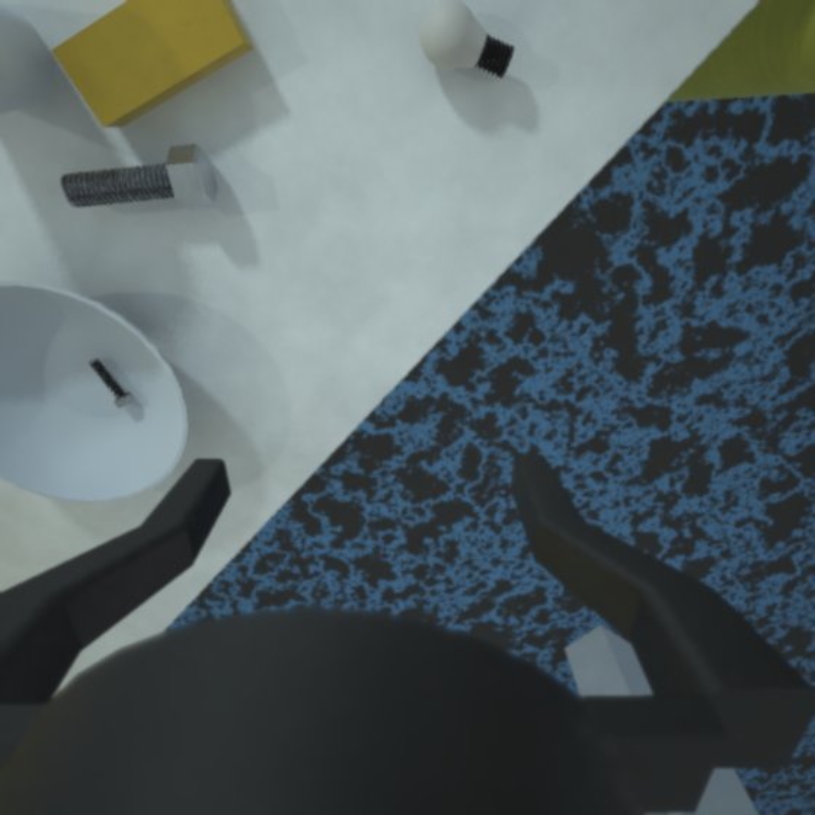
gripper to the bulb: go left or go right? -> For the bulb, it's right.
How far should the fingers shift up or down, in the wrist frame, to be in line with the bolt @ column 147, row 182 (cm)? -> Around 6.0 cm up, I think.
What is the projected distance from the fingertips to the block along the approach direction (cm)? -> It's 21.8 cm.
